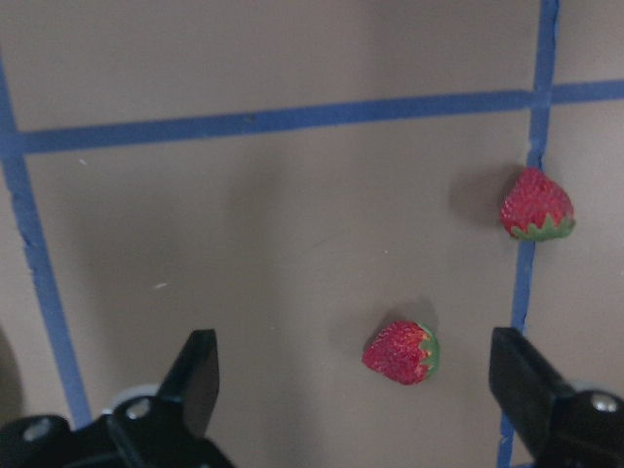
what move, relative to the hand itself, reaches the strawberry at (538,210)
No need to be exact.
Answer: Right by 9 cm, then up by 4 cm, then forward by 6 cm.
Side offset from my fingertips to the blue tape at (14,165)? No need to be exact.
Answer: Left by 14 cm.
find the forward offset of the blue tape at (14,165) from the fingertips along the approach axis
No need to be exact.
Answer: 4 cm.
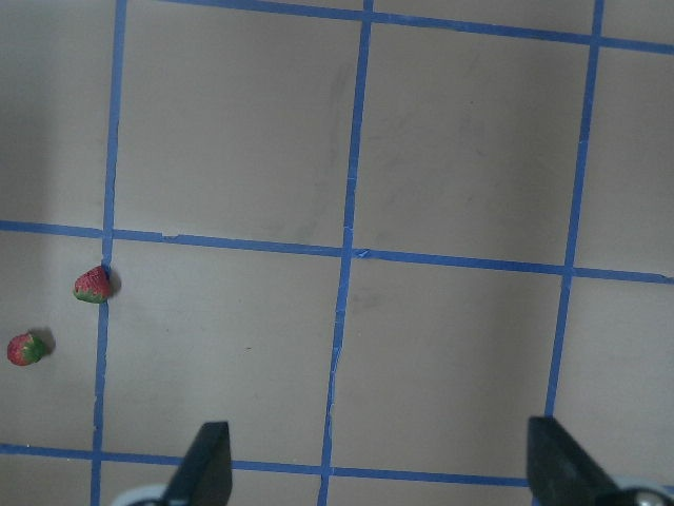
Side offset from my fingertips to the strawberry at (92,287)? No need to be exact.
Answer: Left by 25 cm.
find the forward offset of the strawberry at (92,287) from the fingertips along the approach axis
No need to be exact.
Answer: 31 cm.
